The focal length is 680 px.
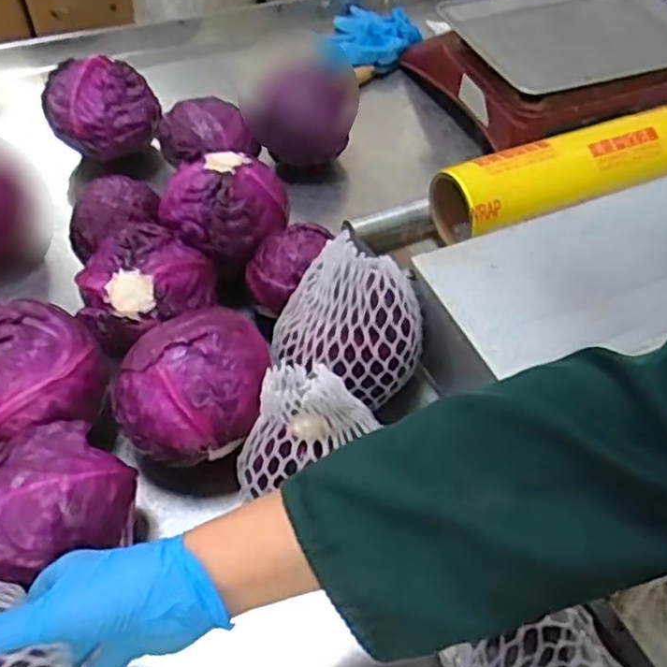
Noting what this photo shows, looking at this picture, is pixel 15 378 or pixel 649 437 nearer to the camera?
pixel 649 437

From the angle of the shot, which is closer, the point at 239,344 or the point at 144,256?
the point at 239,344

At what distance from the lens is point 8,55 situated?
95.9 centimetres

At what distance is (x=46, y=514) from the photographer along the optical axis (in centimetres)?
45.1

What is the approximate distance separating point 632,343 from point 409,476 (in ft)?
1.017

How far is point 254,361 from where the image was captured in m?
0.544

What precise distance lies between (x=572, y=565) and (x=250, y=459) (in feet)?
0.916

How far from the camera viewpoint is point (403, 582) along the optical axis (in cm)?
33.3

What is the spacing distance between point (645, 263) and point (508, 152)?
0.633ft

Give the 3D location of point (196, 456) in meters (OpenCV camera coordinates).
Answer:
(-0.111, 0.099, 0.553)

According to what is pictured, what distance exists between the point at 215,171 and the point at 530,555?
502 mm

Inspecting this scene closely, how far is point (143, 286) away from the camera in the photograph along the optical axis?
1.970 feet

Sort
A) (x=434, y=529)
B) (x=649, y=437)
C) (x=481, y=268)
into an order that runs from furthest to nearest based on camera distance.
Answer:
(x=481, y=268) → (x=434, y=529) → (x=649, y=437)

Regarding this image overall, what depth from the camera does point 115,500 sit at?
0.483 metres

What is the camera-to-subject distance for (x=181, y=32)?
3.479ft

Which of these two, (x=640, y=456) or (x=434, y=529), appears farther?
(x=434, y=529)

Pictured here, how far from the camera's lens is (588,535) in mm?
310

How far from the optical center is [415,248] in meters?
0.788

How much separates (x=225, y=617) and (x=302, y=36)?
3.121 ft

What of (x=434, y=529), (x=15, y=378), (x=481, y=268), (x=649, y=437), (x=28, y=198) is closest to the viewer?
(x=649, y=437)

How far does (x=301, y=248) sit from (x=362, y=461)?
0.338 m

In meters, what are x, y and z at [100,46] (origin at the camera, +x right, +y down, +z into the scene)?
(-0.339, -0.419, 1.005)

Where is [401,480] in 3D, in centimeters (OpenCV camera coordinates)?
(3.5, 7.5, 34.4)
